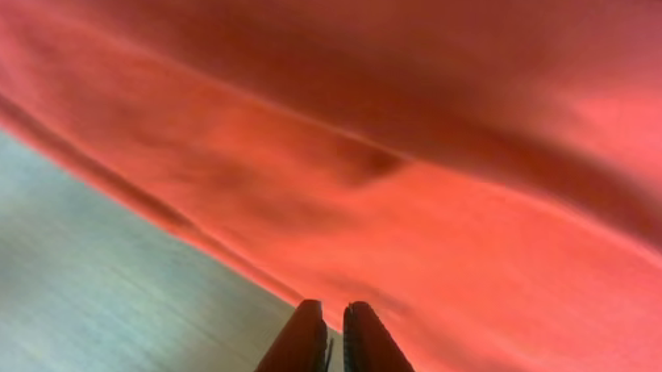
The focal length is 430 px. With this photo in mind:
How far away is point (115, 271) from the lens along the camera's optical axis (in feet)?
0.635

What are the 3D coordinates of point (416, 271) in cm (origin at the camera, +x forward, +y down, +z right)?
(13.0, 2.6, 2.6)

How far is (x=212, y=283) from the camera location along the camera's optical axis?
0.557ft

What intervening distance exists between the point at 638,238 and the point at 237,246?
12.2 cm

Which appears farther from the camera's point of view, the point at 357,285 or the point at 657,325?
the point at 357,285

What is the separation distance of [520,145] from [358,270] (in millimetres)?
63

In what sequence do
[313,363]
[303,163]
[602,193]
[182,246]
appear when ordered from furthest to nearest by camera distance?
[182,246]
[303,163]
[602,193]
[313,363]

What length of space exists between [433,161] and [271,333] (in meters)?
0.095

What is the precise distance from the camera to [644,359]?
112mm

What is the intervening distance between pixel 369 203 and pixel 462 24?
0.056 meters

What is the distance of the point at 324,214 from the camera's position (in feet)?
0.448

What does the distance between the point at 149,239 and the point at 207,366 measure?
0.061 metres

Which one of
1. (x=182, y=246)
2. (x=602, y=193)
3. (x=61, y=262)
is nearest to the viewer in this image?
(x=602, y=193)

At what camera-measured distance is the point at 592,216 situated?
105mm

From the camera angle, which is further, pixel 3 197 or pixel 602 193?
pixel 3 197

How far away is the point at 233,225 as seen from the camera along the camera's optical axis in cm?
15.5

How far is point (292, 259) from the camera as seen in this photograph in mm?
148

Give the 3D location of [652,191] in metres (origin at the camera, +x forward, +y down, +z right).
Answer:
(0.098, 0.001, 0.075)

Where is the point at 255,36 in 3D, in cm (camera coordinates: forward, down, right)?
(12.5, -4.5, -2.2)

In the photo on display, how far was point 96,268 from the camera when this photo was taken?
199 mm

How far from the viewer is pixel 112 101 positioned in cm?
15.9

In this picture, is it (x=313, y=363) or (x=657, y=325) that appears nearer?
(x=313, y=363)

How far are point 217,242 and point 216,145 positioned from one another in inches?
1.52
